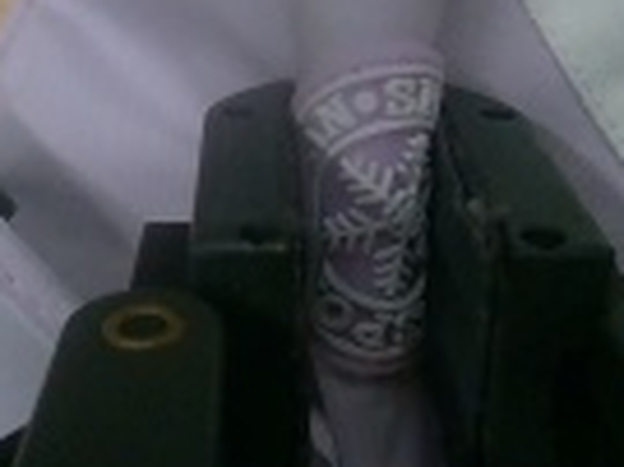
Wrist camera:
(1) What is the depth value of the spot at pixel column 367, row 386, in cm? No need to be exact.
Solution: 10 centimetres
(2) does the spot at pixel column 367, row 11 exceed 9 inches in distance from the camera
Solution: No
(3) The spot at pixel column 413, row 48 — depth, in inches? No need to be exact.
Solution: 4 inches
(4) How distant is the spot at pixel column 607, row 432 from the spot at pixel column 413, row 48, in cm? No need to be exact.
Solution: 4 centimetres
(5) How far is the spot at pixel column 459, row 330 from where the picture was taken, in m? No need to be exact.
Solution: 0.08 metres
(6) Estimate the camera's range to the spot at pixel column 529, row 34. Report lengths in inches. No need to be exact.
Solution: 5 inches
